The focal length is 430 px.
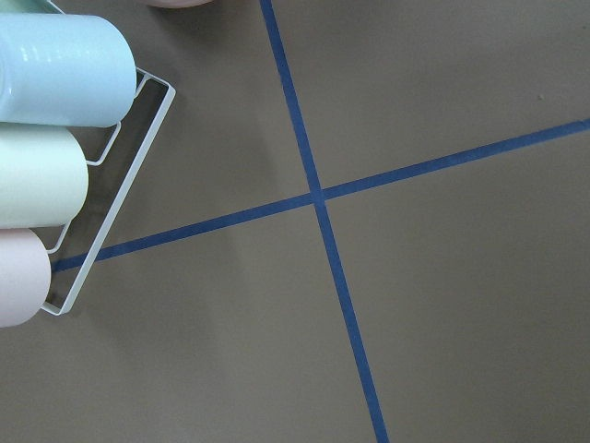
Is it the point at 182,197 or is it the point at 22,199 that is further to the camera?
the point at 182,197

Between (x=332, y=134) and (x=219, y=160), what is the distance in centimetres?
10.1

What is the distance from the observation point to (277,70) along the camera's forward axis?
37.6 centimetres

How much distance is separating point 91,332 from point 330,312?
0.696 ft

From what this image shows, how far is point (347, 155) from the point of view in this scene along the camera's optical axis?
14.61 inches

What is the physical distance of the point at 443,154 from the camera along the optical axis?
14.41 inches

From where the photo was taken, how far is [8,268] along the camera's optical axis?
271 mm

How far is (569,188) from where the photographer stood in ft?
1.176

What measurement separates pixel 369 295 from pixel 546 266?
0.489ft

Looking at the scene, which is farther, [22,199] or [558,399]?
[558,399]

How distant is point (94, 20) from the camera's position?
27.9 cm

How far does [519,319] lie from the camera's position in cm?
35.8

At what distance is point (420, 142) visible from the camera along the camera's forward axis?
0.367m

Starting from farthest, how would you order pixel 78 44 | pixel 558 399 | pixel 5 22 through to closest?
pixel 558 399, pixel 78 44, pixel 5 22

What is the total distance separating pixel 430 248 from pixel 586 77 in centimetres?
19.6

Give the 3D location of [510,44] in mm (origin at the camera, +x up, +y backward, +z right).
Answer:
(153, -364, 183)

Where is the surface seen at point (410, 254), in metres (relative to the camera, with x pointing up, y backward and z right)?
(-0.026, -0.365, 0.098)

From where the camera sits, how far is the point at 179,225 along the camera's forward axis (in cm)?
37.8

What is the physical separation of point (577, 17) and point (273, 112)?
0.271m

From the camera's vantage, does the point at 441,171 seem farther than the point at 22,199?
Yes

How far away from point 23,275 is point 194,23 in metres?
0.252

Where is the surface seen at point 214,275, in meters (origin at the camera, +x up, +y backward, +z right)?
(-0.045, -0.375, -0.071)

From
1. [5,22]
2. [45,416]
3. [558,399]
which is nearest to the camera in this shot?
[5,22]
